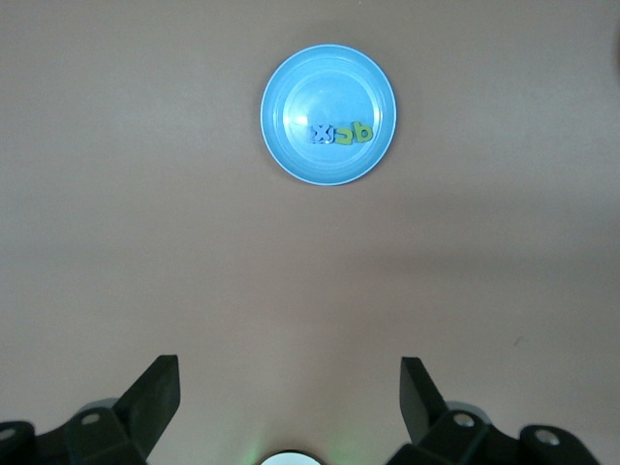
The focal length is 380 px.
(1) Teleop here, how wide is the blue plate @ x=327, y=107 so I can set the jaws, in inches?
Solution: I'd put it at 7.8 in.
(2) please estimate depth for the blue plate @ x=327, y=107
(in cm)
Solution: Roughly 56.5 cm from the viewpoint.
